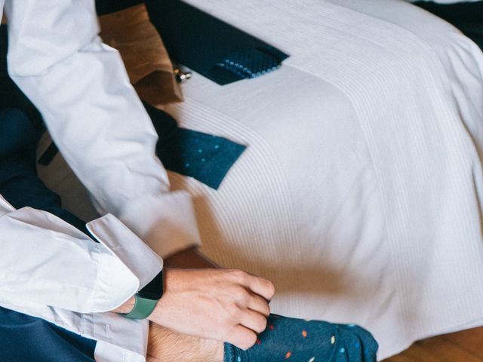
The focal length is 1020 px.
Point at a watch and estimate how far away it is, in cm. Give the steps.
Position in the image: (147, 299)
Endpoints: (133, 318), (162, 271)
Size in the image = √((162 - 133)² + (318 - 271)²) = 55 px
Actual size ≈ 5.5 cm
Distance from the camera = focal length × actual size / size in the image = 1020 × 5.5 / 55 = 102.0 cm
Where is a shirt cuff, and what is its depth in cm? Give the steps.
Position in the image: (121, 263)
Endpoints: (117, 219), (121, 304)
Size in the image = √((121 - 117)² + (304 - 219)²) = 85 px
Actual size ≈ 8.3 cm
Distance from the camera = focal length × actual size / size in the image = 1020 × 8.3 / 85 = 99.6 cm
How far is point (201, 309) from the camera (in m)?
1.025
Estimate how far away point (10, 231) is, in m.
0.995
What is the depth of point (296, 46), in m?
1.393
